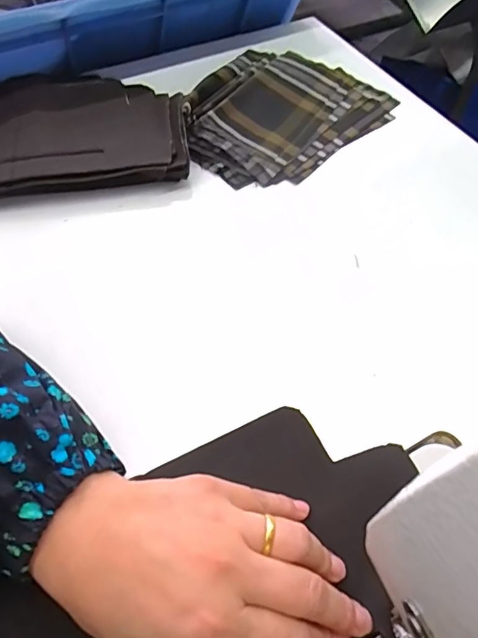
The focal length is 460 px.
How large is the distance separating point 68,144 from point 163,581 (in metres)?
0.37

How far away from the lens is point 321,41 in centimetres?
58.6

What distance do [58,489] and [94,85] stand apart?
1.460 feet

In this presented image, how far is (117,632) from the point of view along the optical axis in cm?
20.5

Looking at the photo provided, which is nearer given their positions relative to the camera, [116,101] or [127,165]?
[127,165]

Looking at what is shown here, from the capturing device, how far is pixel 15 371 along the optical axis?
0.25 m

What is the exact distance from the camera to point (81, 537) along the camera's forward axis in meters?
0.22

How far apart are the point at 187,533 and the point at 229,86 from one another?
439 millimetres

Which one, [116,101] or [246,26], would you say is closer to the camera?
[116,101]

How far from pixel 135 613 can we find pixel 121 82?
512 mm

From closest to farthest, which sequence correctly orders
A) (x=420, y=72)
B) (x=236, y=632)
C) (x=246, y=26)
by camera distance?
(x=236, y=632)
(x=246, y=26)
(x=420, y=72)

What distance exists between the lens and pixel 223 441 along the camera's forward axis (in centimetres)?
29.4

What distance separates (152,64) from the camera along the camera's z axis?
0.54 meters

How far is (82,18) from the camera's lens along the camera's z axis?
48.1 cm

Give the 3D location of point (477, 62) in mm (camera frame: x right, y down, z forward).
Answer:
(537, -578, 1042)

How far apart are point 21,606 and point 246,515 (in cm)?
13.3

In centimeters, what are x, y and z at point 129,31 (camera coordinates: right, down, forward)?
(-12.6, -32.8, 52.9)

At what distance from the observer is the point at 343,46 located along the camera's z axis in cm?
58.9

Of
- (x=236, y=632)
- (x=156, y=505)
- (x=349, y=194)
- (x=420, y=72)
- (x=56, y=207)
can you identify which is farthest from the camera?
(x=420, y=72)

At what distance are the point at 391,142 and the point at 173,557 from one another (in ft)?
1.45

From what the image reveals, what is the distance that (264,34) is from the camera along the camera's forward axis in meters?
0.59

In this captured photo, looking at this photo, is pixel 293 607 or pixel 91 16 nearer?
pixel 293 607

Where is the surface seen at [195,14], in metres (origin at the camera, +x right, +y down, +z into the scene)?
(-0.052, -0.363, 0.552)
